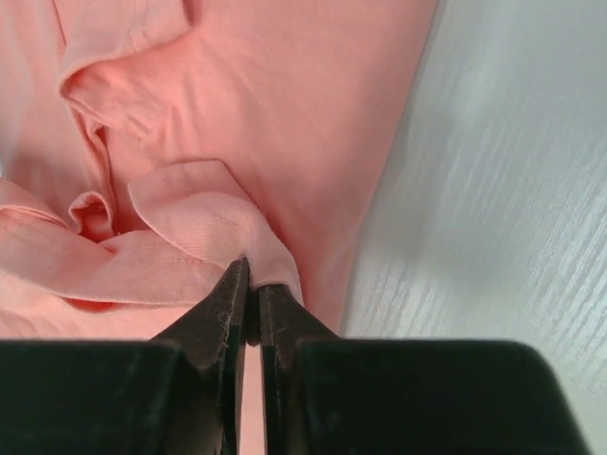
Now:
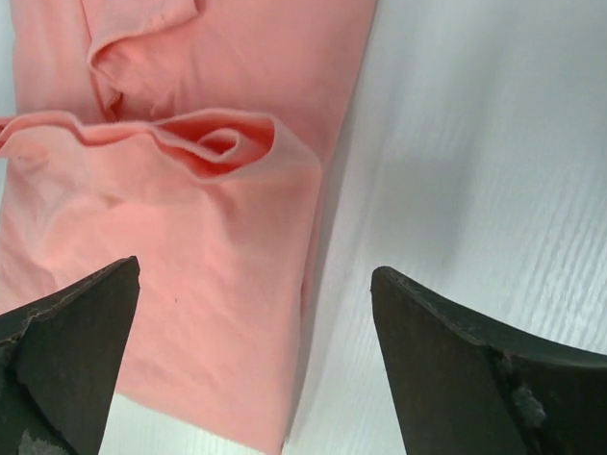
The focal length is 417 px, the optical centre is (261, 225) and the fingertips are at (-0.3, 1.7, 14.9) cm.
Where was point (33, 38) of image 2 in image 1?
[3, 46]
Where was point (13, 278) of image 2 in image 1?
out of view
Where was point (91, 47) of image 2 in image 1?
[60, 72]
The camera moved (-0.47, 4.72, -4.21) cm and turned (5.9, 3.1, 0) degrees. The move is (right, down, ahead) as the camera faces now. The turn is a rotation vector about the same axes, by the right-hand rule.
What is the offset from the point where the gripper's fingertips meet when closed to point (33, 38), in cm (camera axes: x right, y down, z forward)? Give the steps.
In image 1: (3, 46)
Lens distortion: small
Corrected for the turn = (3, 46) rotated by (-5.9, -3.1, 0) degrees = (-19, 90)
Shift in x = -19 - 33 = -52 px
Pixels from centre = -19 - 261 = -280 px
Depth = (focal length · move right - pixels from centre · move ahead) / shift = (417 · (-0.47) - (-280) · (-4.21)) / (-52) = (-195.99 - 1178.8) / (-52) = -1374.79 / (-52) = 26.4 cm
Right of the camera ≈ -14.6 cm
Down from the camera ≈ -12.0 cm
Offset = (right, down, depth) - fingertips = (-14.6, -12.0, 26.4) - (-0.3, 1.7, 14.9) = (-14.3, -13.7, 11.5) cm
Would closing now pinch that exact spot? no
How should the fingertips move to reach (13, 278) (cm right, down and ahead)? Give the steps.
In image 1: out of view, so can't triangulate
Depth ≈ 29.8 cm
Right of the camera = (x - centre x) · depth / focal length = (13 - 261) · 29.8 / 417 = -17.7 cm
Down from the camera = (y - centre y) · depth / focal length = (278 - 225) · 29.8 / 417 = 3.8 cm
Offset = (right, down, depth) - fingertips = (-17.7, 3.8, 29.8) - (-0.3, 1.7, 14.9) = (-17.4, 2.1, 14.9) cm
Would closing now pinch that exact spot? no
